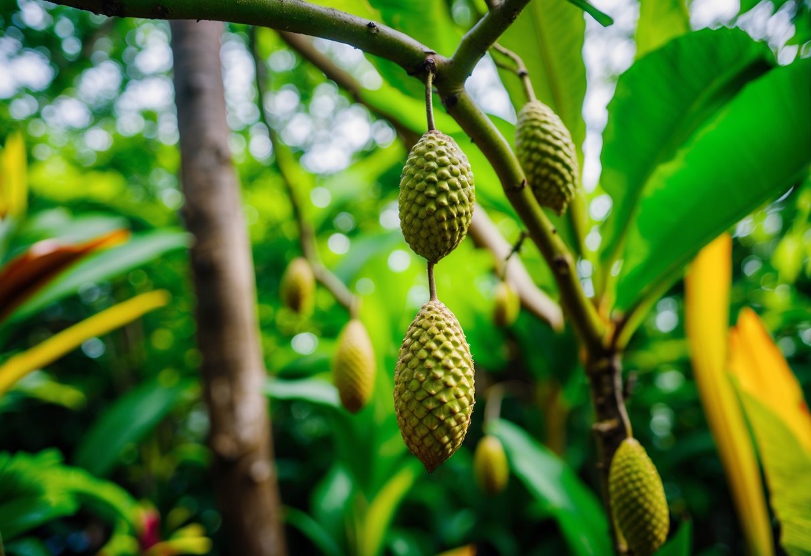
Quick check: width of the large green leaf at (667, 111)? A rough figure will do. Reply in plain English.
The real-world width of the large green leaf at (667, 111) is close to 98mm.

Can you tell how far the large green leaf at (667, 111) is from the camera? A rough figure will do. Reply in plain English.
The distance between the lens and the large green leaf at (667, 111) is 440mm.

